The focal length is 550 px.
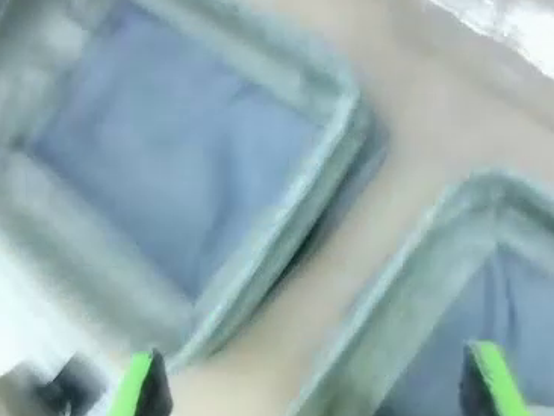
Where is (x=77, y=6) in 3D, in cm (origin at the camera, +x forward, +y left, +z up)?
(44.1, 17.6, 17.7)

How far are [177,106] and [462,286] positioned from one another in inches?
9.90

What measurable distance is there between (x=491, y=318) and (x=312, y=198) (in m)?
0.145

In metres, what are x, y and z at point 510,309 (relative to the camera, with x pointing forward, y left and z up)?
(0.333, -0.153, -0.066)

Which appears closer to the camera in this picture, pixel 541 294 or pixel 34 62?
pixel 541 294

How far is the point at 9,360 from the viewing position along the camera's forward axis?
0.617 m

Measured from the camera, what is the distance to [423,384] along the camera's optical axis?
34.4 centimetres

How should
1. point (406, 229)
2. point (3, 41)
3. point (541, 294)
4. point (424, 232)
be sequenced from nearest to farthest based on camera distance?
point (424, 232)
point (541, 294)
point (406, 229)
point (3, 41)

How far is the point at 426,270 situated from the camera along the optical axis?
346 mm

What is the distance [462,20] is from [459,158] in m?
0.106

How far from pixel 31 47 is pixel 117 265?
0.209 metres

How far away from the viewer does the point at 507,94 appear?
359 millimetres

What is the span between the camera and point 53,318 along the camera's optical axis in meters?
0.606

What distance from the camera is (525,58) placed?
0.358 meters

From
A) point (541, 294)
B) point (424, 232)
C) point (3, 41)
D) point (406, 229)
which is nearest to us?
point (424, 232)

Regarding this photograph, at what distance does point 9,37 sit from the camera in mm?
422

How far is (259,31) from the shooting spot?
0.331 m

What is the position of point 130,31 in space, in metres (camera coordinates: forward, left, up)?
(0.444, 0.126, 0.152)

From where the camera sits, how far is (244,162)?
401 millimetres

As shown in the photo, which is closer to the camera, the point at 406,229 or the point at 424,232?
the point at 424,232

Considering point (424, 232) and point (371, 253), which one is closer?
point (424, 232)

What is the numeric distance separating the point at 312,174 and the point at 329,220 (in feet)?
0.322

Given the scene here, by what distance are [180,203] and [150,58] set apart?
4.97 inches
